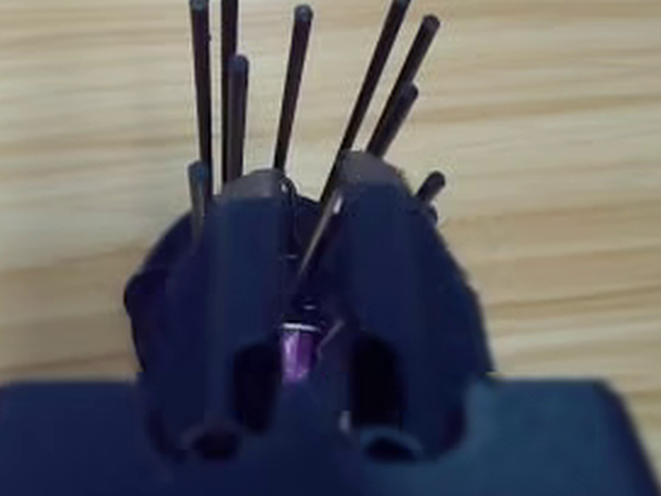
- I'd like the distance from the camera to point 113,283. Measure in centimeters. Reply in plain English.
- Point 113,283 sits 31.4 centimeters from the camera.
- Between point 113,283 and point 467,271, what's the distance? Measure in centimeters. Reply in plain English.
- A straight line from point 113,283 to point 467,271 would be 16.2 centimeters long.
- what depth is point 467,271 at
Measure in centimeters. Reply in plain English.
- The camera is separated from point 467,271 by 34.3 centimeters.
